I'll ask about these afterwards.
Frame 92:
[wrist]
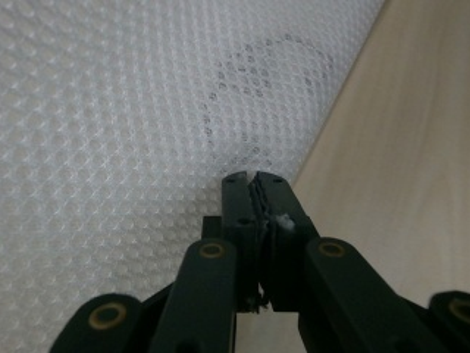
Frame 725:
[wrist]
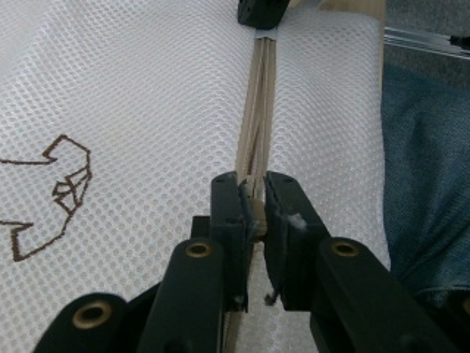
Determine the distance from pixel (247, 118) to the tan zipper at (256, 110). 0.6 centimeters
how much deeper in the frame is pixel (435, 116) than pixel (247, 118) 5.5 centimeters
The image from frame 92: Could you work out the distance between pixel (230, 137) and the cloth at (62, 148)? 5.5 centimeters
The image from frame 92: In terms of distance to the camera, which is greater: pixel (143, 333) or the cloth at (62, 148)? the cloth at (62, 148)
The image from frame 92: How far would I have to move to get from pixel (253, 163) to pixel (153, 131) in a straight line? 3.8 centimeters
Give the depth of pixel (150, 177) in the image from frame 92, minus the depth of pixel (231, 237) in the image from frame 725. 2.5 centimeters
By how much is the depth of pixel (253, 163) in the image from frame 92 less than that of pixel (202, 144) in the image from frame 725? 4.6 centimeters
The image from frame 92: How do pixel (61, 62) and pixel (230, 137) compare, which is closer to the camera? pixel (61, 62)
